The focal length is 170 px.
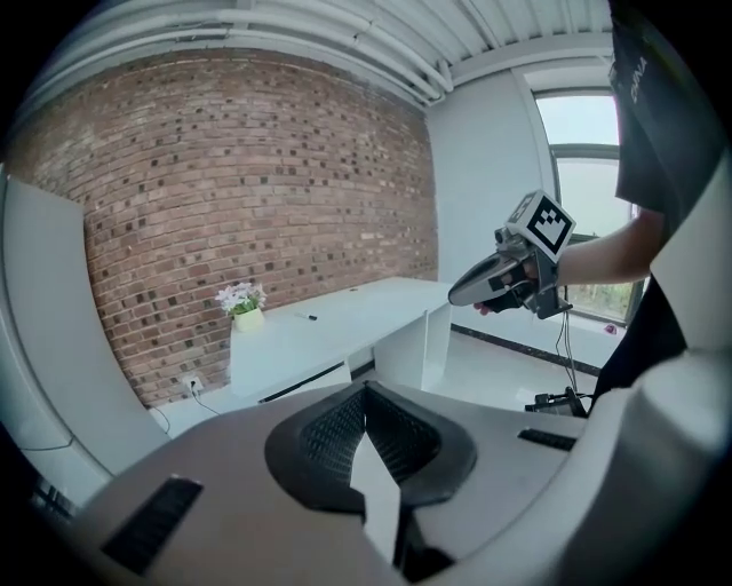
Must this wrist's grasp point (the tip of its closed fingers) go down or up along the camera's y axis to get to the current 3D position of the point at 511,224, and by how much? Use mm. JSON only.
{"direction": "up", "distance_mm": 151}

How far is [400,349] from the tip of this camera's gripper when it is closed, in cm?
110.3

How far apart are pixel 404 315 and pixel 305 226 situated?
77.7 centimetres

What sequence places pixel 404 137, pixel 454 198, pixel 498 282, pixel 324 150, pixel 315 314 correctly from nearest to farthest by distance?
1. pixel 498 282
2. pixel 315 314
3. pixel 324 150
4. pixel 404 137
5. pixel 454 198

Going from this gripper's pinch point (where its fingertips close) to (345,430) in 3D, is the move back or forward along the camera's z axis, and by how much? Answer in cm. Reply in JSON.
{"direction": "back", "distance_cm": 2.9}

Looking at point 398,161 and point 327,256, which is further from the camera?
point 398,161

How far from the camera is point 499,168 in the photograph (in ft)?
3.824

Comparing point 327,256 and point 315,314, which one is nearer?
point 315,314

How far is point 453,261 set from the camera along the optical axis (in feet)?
5.940

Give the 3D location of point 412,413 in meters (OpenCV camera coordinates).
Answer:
(0.021, 0.055, 0.068)

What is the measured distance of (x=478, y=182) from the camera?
4.463 ft

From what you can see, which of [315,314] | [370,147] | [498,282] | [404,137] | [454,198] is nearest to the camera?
[498,282]

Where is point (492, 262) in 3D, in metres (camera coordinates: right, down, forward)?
(0.184, -0.046, 0.218)

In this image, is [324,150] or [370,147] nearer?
[324,150]

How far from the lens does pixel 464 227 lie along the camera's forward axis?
5.282 ft

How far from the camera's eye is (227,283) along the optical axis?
2.534 feet

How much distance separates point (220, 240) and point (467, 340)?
228.7 cm

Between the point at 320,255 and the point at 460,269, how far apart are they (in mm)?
1501

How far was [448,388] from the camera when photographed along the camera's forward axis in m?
1.153

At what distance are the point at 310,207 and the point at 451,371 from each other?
65.04 inches

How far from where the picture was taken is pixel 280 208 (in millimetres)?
873

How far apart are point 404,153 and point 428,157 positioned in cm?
44.2

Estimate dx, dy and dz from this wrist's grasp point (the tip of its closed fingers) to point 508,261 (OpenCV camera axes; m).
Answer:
(0.181, -0.097, 0.080)

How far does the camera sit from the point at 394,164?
1.308 meters

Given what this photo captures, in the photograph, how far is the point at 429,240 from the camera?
1.777 meters

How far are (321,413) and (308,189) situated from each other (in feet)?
3.842

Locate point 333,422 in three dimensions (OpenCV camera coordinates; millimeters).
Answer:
(-16, 63, 73)
